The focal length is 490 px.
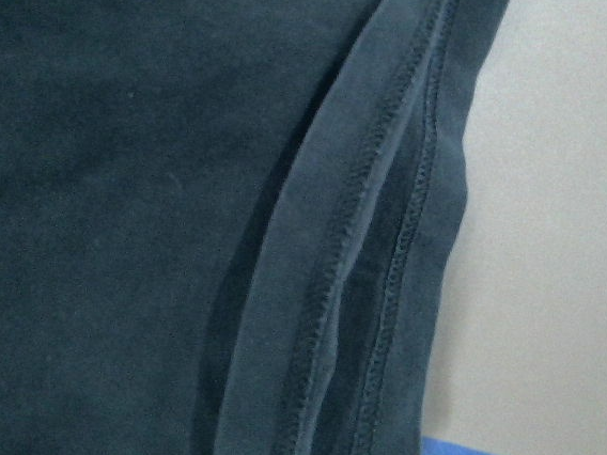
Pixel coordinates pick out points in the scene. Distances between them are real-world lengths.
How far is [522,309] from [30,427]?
15.8cm

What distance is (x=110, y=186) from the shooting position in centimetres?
13.6

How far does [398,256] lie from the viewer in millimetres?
154

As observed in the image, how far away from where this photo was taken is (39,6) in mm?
129

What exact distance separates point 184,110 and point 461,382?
127 millimetres

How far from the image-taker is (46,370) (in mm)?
132

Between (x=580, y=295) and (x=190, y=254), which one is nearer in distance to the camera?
(x=190, y=254)

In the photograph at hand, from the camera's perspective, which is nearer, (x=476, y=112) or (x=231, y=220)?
(x=231, y=220)

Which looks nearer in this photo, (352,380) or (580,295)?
(352,380)

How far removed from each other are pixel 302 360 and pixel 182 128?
0.074 metres

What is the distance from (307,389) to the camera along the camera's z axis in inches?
5.45

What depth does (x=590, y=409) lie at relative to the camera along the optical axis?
7.20 inches

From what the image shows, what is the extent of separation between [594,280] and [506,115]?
7.0 centimetres

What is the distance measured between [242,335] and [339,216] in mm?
45

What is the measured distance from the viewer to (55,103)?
13.1 centimetres

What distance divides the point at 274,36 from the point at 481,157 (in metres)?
0.081

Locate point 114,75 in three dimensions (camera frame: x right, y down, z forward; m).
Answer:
(-0.051, -0.041, 0.134)

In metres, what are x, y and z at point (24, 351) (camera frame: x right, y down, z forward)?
(-0.074, 0.033, 0.131)

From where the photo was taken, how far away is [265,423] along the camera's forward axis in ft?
0.465

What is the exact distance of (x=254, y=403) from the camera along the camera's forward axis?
14.2 cm

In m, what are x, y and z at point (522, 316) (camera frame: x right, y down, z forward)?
(0.077, 0.032, 0.175)
